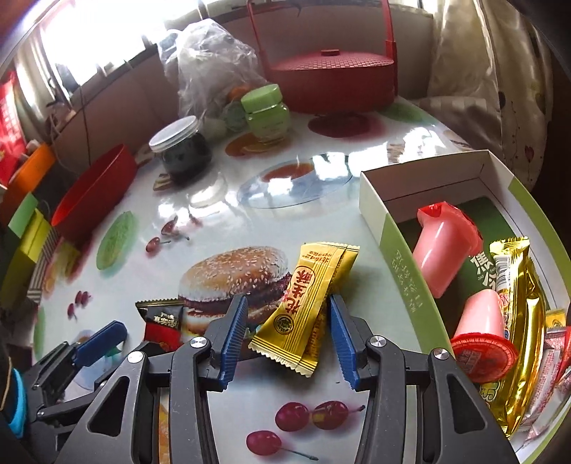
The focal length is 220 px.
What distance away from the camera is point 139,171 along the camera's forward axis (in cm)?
31.8

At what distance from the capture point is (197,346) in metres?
0.074

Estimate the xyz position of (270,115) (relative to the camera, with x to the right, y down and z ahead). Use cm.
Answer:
(-1.7, -15.0, 22.8)

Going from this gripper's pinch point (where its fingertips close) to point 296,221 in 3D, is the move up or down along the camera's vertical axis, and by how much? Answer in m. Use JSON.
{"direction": "up", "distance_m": 0.053}

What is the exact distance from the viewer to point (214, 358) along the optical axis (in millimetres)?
71

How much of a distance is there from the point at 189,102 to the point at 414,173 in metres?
0.307

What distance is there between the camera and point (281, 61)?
0.280 metres

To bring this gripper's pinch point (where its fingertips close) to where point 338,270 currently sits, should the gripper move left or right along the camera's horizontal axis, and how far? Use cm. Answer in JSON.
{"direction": "right", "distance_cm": 2.9}

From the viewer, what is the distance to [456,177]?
5.70 inches

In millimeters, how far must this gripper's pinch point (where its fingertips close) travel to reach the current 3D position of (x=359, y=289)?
46

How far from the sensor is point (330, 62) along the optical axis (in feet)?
0.743

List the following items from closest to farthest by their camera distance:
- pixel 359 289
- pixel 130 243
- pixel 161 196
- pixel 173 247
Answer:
1. pixel 359 289
2. pixel 173 247
3. pixel 130 243
4. pixel 161 196

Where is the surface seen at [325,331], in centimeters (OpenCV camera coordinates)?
(2.3, 5.1, 11.7)

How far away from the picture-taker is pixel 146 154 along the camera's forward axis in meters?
0.364

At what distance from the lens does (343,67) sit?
210 millimetres

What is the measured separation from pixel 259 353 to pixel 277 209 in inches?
4.47

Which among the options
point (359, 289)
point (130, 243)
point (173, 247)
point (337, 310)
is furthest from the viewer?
point (130, 243)

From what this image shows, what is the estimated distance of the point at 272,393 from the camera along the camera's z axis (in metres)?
0.103

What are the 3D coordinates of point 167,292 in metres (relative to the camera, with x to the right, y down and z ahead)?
(-0.096, 0.041, 0.158)

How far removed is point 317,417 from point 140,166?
45.2cm

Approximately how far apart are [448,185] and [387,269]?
0.349 feet

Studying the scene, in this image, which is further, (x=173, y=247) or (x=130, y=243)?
(x=130, y=243)

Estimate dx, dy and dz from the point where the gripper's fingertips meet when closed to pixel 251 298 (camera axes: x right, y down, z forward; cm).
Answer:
(-2.3, 0.1, 1.1)

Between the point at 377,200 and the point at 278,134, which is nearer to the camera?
the point at 377,200

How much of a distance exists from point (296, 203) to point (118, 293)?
19.4cm

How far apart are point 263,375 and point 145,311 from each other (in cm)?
9.1

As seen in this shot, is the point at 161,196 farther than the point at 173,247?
Yes
